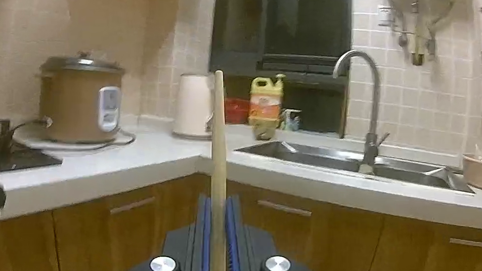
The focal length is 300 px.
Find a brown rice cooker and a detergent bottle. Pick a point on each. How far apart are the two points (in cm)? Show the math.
Brown rice cooker: pixel (82, 103), depth ≈ 77.0 cm
Detergent bottle: pixel (265, 103), depth ≈ 139.4 cm
Difference in the image plane ≈ 59.0 cm
Depth difference = 139.4 - 77.0 = 62.4 cm
Straight-line distance = sqrt(difference in the image plane^2 + depth difference^2) = sqrt(59.0^2 + 62.4^2) = 85.9 cm
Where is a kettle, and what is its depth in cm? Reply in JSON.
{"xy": [196, 106], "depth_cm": 108.3}
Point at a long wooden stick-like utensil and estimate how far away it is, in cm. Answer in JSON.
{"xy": [219, 158], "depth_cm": 13.6}
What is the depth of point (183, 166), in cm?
78.5
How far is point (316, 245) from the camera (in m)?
0.696
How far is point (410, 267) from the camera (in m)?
0.573
